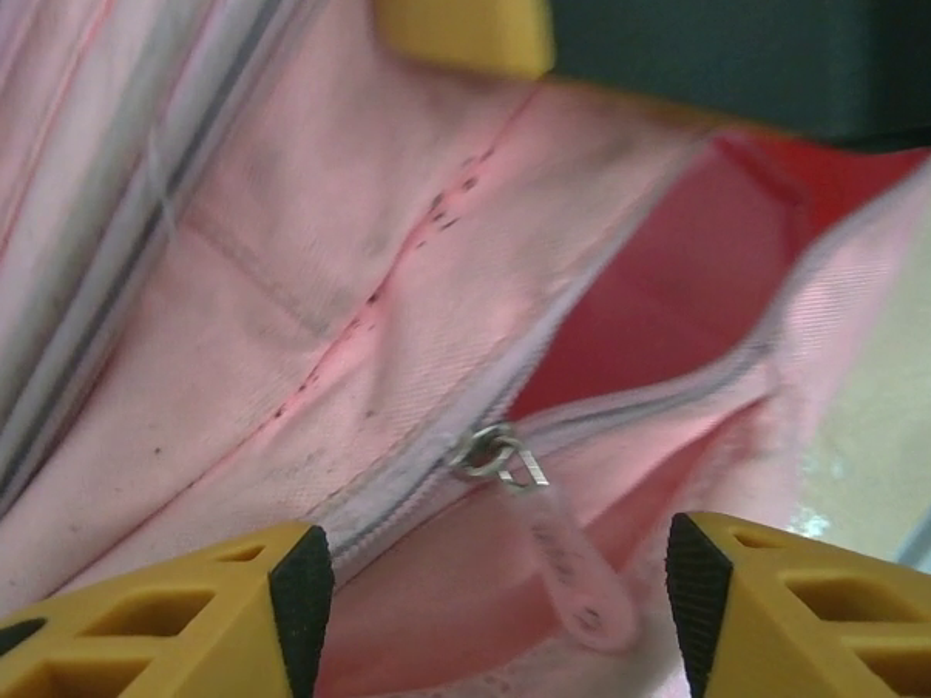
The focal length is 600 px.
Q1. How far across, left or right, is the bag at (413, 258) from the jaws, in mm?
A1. 14 mm to the left

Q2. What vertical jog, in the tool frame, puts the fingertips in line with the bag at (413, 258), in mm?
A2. 36 mm up

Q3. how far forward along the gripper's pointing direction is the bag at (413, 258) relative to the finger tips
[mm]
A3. 30 mm

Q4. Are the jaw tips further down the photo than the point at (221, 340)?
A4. yes

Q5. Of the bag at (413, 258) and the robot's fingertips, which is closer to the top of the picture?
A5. the bag at (413, 258)

